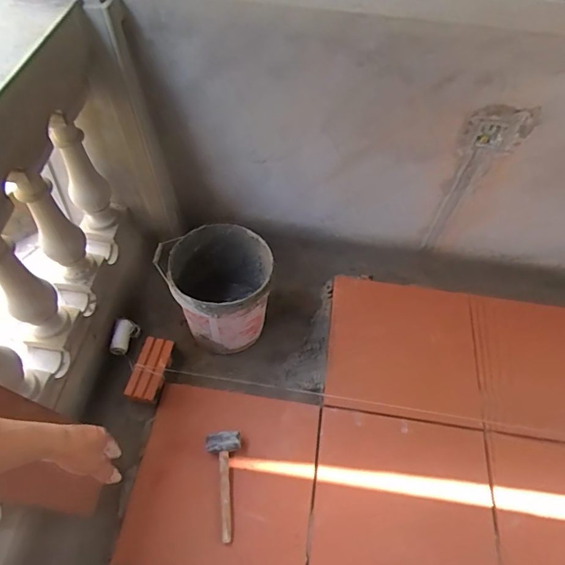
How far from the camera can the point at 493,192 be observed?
1.422m

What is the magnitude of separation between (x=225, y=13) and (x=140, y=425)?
1.195 m

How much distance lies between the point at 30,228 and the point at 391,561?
181.2 cm

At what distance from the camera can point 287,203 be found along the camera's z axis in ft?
5.364

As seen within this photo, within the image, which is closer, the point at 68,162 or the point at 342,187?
the point at 68,162

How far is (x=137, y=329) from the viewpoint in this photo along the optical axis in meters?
1.559

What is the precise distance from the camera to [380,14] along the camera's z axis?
1071mm

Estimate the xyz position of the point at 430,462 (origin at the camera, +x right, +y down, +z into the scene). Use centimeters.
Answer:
(44.6, 54.1, 131.7)

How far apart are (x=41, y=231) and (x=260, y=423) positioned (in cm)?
84.5

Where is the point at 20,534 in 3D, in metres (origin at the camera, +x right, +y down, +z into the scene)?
(-0.674, 0.647, 1.128)

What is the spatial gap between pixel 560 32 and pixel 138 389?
1469 mm

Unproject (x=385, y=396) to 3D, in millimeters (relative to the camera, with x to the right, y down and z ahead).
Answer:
(333, 369, 1417)

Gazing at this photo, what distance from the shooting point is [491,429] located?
1.365 meters

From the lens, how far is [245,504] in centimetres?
124.2

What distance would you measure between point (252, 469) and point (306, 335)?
0.483 meters

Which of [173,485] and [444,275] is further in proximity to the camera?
[444,275]

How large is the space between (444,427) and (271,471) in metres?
0.554

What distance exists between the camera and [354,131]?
52.49 inches

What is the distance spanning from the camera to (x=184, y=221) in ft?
5.765

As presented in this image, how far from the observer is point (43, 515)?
115.2 centimetres

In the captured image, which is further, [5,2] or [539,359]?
[539,359]

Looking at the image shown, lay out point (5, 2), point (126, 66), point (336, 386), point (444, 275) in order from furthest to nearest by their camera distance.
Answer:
point (444, 275) > point (336, 386) > point (126, 66) > point (5, 2)

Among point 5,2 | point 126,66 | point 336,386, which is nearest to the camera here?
point 5,2
